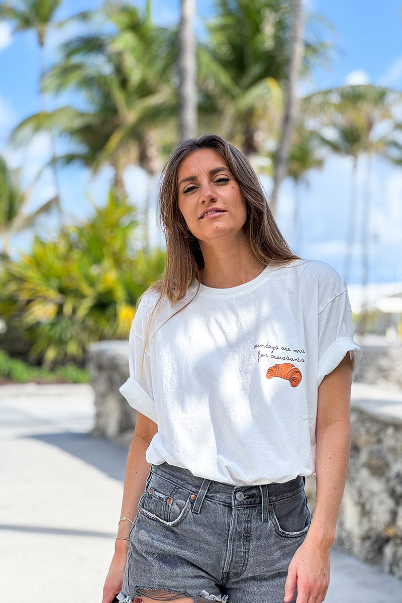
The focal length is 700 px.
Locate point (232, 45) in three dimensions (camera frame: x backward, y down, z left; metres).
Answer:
(-19.59, -7.16, -0.89)

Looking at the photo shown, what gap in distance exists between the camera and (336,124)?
841 inches

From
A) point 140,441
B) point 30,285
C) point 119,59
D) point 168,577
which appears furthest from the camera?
point 119,59

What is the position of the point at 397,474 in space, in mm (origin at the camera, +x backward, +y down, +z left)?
(-3730, 921, -1049)

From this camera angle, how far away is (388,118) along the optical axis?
39188 mm

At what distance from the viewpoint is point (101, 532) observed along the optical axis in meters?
4.83

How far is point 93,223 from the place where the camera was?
15008 mm

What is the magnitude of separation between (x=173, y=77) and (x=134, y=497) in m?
18.0

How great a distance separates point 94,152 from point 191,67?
17748 mm

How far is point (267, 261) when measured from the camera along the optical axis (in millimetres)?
1809

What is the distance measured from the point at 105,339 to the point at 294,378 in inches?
508

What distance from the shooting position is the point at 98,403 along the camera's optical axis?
8500mm

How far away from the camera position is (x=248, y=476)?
5.25 feet

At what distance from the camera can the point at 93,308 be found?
1444 centimetres

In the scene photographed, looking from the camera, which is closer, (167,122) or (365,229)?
(167,122)

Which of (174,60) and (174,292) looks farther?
(174,60)

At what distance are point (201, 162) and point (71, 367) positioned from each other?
44.5 feet

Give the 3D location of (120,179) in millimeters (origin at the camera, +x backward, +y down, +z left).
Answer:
(-25859, -4506, 2964)

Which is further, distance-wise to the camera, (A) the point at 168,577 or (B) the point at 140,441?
(B) the point at 140,441

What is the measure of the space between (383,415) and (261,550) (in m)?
2.39

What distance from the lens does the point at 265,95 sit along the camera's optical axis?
1745 cm

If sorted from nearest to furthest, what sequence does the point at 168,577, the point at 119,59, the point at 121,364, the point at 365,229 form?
1. the point at 168,577
2. the point at 121,364
3. the point at 119,59
4. the point at 365,229

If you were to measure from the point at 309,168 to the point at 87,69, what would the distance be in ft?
74.8
